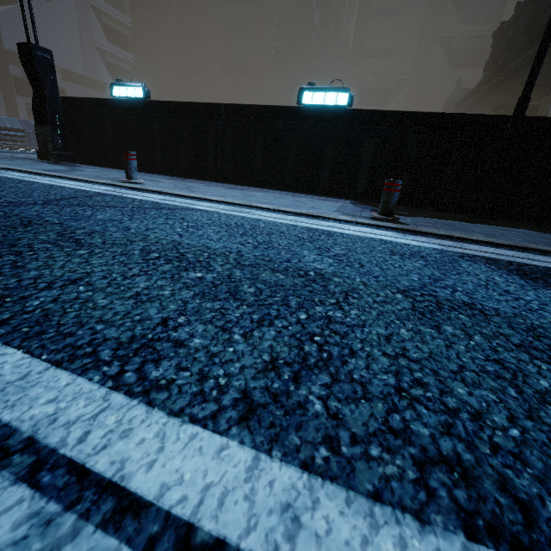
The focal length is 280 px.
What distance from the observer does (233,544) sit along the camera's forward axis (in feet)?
1.66

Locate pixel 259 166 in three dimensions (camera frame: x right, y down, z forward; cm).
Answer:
(-43, -292, 738)

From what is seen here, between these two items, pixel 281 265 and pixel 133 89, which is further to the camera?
pixel 133 89

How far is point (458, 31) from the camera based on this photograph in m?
46.0

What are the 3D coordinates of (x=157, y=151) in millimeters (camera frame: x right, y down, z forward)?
(-3519, -3700, 8250)

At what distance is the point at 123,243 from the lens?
6.72ft

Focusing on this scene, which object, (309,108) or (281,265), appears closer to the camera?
(281,265)

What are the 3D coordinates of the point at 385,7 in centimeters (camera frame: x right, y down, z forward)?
(1924, -4700, 4828)

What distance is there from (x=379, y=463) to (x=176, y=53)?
79586 mm

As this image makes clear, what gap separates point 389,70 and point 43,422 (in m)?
66.5

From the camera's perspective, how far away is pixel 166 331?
3.57ft

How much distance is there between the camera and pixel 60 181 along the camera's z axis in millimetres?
4875

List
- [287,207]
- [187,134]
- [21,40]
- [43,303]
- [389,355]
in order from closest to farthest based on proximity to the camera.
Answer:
[389,355] < [43,303] < [287,207] < [187,134] < [21,40]

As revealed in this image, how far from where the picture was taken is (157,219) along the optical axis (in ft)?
9.45

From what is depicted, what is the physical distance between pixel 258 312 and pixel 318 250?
4.00ft

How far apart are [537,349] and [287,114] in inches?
282

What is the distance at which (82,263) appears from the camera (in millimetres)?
1634

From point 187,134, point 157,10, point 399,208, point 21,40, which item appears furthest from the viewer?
point 157,10

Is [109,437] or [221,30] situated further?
[221,30]

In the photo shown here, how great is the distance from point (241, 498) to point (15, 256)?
188 cm

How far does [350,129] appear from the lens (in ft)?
21.0

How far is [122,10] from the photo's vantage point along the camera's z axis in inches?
2133

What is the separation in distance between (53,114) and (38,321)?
10504mm
